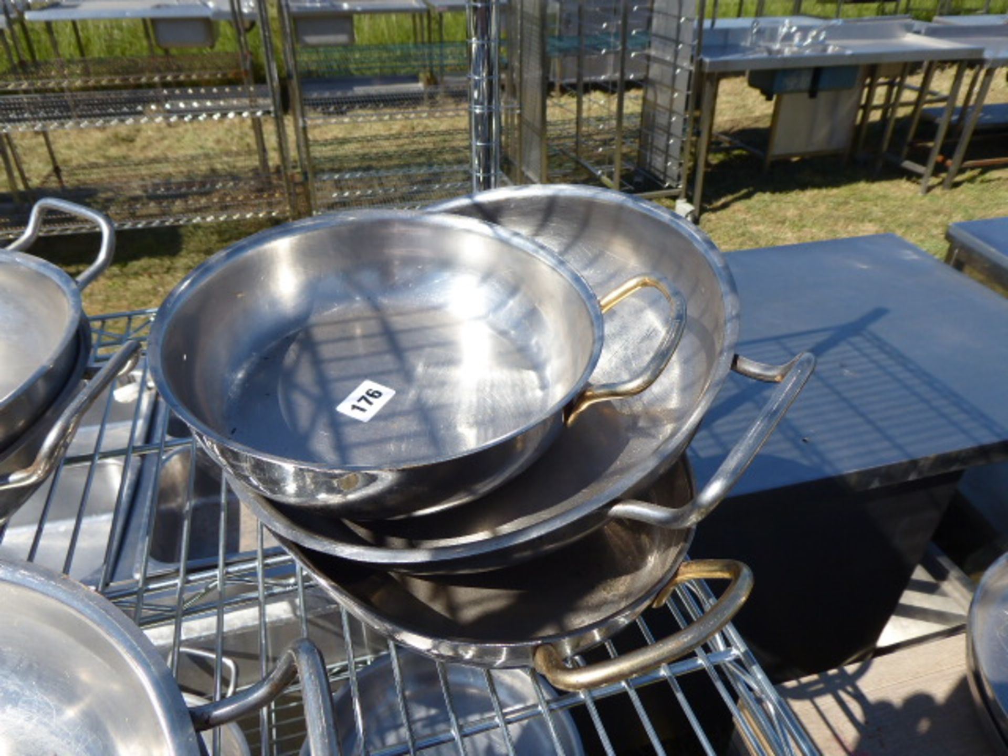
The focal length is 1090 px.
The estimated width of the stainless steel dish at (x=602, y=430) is 35.4 cm.
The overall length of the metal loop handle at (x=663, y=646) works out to 15.6 cm.
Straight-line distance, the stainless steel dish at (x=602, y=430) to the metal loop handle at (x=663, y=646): 21.4 cm.
